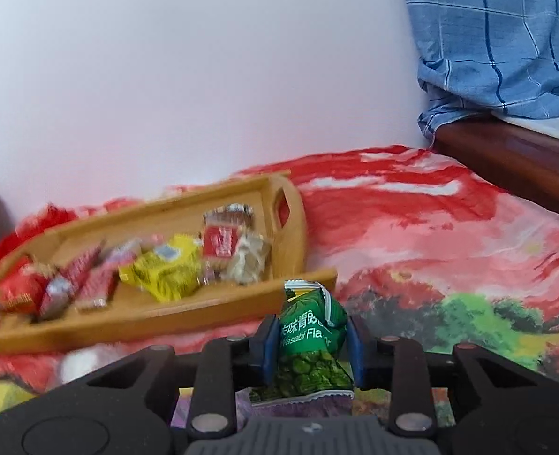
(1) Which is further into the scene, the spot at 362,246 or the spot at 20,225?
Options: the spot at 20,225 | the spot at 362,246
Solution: the spot at 20,225
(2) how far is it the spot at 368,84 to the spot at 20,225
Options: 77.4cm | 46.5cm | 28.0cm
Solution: 77.4cm
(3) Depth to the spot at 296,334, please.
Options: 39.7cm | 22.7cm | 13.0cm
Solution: 13.0cm
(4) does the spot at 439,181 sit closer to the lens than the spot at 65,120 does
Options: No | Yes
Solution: Yes
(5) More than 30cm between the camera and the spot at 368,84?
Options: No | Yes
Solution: Yes
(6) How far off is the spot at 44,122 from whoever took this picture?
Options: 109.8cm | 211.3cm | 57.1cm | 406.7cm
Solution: 57.1cm
